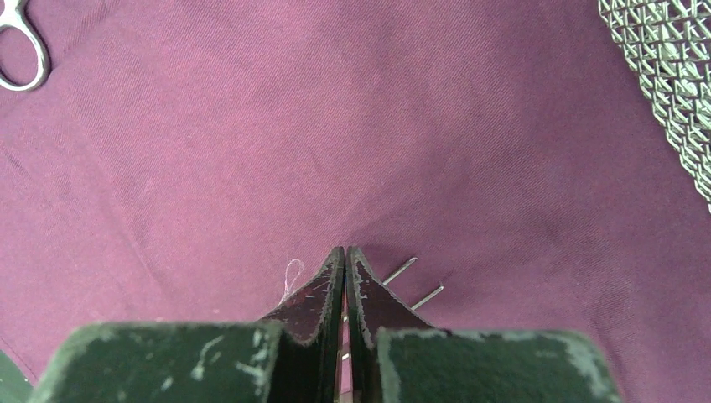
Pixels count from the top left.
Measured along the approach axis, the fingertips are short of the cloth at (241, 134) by 4cm.
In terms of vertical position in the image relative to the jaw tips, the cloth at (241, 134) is further up.
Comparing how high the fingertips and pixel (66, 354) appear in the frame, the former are higher.
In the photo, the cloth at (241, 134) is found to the left of the gripper.
